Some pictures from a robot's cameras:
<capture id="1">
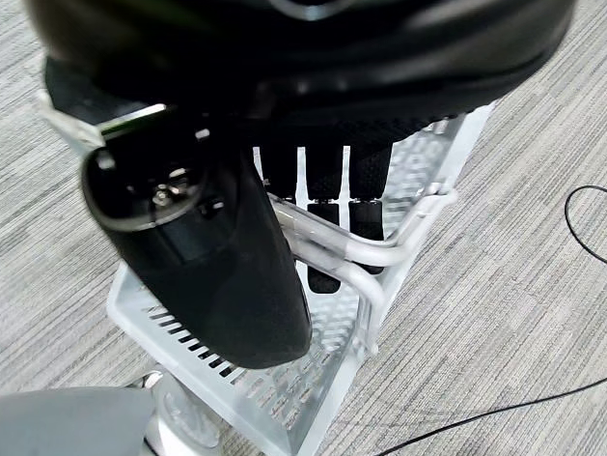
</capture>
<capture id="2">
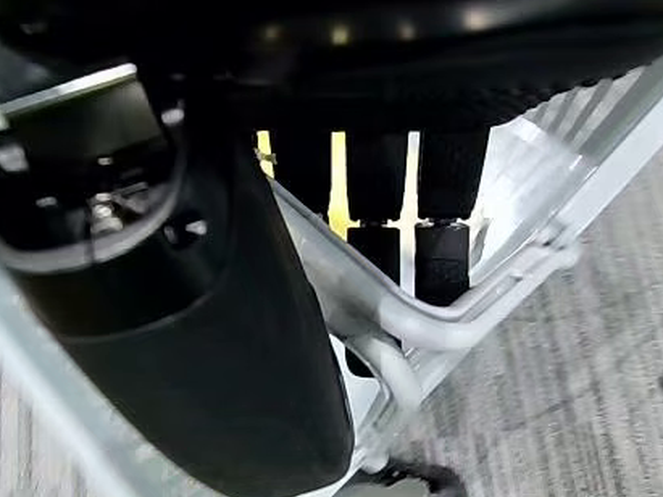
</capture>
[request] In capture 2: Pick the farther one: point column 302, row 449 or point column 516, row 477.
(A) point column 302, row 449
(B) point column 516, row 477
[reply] B
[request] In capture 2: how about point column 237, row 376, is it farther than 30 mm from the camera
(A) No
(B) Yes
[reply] B
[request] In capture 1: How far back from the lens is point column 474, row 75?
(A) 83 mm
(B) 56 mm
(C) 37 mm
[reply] B
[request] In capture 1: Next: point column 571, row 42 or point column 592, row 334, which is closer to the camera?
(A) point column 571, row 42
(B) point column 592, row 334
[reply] B
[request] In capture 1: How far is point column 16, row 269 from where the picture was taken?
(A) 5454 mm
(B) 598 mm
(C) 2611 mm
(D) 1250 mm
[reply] B
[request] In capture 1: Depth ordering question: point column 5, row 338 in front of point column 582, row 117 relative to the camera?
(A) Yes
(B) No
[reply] A
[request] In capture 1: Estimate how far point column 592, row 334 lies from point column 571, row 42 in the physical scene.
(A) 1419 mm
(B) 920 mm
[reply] B
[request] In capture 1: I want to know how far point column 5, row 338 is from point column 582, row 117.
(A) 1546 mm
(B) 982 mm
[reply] A
